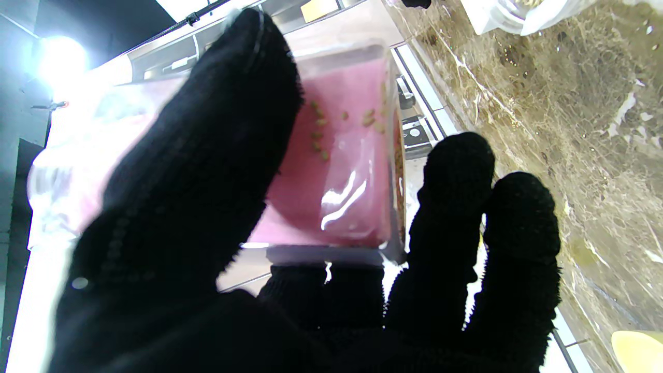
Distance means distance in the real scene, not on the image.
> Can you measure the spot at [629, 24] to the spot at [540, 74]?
92 mm.
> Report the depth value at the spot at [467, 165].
88 mm.
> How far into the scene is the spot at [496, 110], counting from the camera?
354 mm.
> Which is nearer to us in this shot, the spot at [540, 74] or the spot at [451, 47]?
The spot at [540, 74].
